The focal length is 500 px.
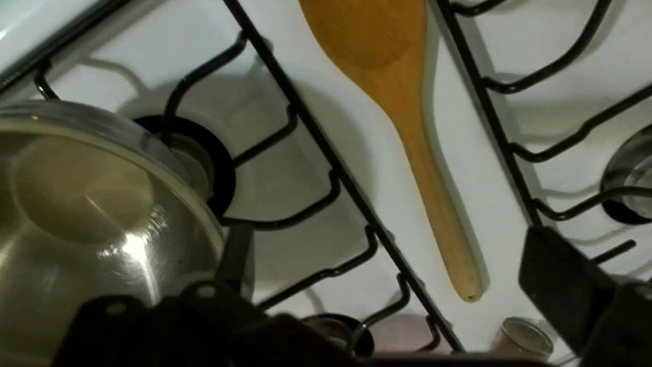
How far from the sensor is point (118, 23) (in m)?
0.299

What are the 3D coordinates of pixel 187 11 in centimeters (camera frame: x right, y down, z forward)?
(-8.5, -10.5, 30.1)

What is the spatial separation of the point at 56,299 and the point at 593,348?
0.292 metres

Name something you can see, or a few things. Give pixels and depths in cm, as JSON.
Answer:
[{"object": "wooden spatula", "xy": [406, 103], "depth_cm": 32.7}]

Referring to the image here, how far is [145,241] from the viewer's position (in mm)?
313

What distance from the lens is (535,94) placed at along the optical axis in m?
0.367

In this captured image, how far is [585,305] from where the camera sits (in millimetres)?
131

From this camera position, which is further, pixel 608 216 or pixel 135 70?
pixel 608 216

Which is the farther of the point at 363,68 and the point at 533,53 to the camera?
the point at 533,53

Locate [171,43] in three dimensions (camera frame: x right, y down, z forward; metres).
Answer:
(-0.098, -0.089, 0.310)

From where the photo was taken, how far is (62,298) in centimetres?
29.2

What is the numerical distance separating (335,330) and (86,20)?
32.3cm

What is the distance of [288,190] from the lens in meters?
0.383

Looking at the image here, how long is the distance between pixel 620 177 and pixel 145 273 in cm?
37.4

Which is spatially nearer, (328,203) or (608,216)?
(328,203)

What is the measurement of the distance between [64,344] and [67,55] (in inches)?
10.30

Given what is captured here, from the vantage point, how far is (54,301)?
29.0cm

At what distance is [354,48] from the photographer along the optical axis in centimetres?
30.7
